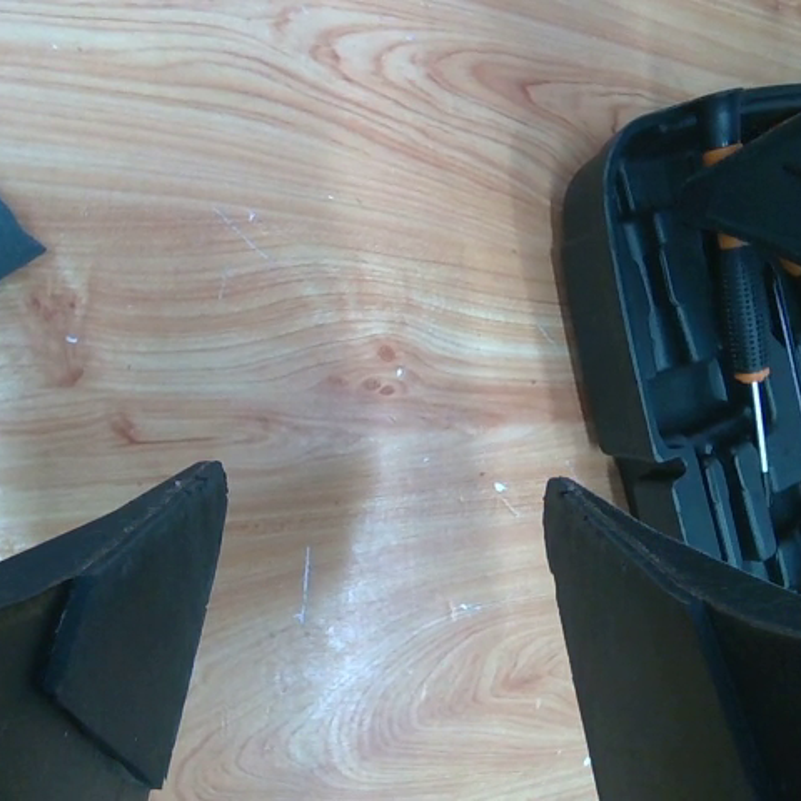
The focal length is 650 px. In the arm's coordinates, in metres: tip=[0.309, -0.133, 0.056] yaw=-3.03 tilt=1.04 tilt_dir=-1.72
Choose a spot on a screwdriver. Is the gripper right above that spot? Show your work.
Screwdriver: at (745, 309)
Going straight down, the gripper lands at: (322, 485)
Gap right in the image ≈ 0.140 m
Gap up in the image ≈ 0.064 m
Image right, in the arm's axes = (cos(yaw), sin(yaw)) = (cos(-3.03), sin(-3.03)) = (-0.994, -0.111)
Image up, in the arm's axes = (-sin(yaw), cos(yaw)) = (0.111, -0.994)
Move = gap right × image right + gap up × image up = 0.140 × (-0.994, -0.111) + 0.064 × (0.111, -0.994) = (-0.132, -0.079) m
New position = tip + move = (0.309, -0.133) + (-0.132, -0.079) = (0.177, -0.212) m
Distance to move = √((-0.132)² + (-0.079)²) = 0.154 m
Lined up (within 0.02 m)? 0.154 ≥ 0.02, so no
